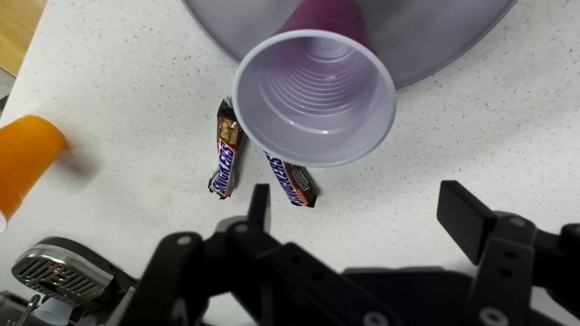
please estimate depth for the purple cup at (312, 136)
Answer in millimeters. Roughly 229mm.
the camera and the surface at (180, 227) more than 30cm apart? yes
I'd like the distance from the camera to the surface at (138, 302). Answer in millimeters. Its depth is about 81mm.
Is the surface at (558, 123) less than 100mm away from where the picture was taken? no
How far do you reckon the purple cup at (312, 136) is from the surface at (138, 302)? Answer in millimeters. I'd say 165mm.
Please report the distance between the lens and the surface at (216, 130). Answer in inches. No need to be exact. 15in, roughly.
